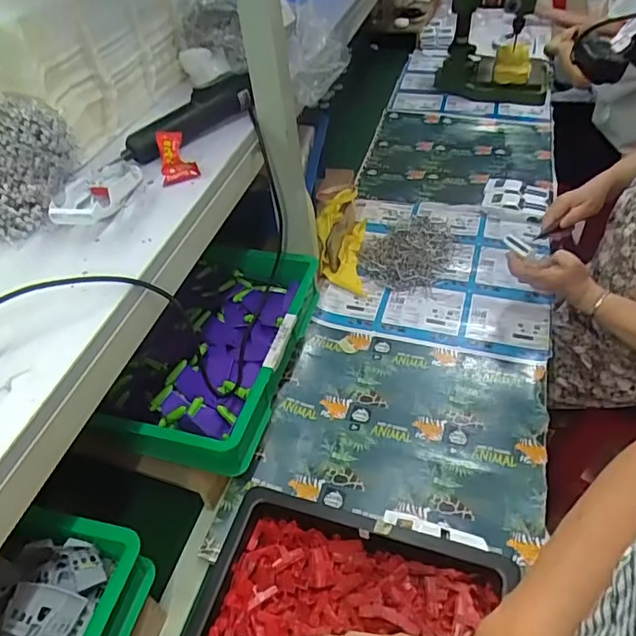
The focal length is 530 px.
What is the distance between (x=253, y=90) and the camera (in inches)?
26.92

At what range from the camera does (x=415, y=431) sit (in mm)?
794

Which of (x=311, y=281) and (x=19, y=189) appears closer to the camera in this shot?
(x=19, y=189)

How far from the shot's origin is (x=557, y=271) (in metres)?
0.876

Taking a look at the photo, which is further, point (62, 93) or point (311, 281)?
point (311, 281)

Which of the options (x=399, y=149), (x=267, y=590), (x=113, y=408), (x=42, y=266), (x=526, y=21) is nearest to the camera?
(x=42, y=266)

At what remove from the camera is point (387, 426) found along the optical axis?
2.630 feet

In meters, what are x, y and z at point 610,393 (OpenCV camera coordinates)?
(0.536, 0.138, 0.976)

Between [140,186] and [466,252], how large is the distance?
27.16 inches

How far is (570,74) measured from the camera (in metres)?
1.570

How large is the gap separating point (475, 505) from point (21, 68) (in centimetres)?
74.3

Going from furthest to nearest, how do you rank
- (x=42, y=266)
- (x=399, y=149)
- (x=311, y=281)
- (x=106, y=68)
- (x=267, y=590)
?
(x=399, y=149), (x=311, y=281), (x=106, y=68), (x=267, y=590), (x=42, y=266)

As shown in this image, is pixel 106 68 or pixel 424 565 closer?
pixel 424 565

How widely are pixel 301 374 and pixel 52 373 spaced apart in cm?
46.7

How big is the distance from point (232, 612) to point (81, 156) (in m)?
0.545

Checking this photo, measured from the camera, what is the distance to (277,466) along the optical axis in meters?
0.762

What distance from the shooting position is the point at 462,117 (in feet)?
4.543

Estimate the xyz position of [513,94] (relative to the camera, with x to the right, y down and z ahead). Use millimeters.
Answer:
(511, -582, 1389)

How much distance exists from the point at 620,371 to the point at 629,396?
2.09 inches

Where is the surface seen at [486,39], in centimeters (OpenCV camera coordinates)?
(47.1, -78.0, 149.0)

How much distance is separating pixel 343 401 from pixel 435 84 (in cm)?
107.8

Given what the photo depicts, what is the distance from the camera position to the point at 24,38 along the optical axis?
54.2cm

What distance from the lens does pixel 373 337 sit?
93.2 cm
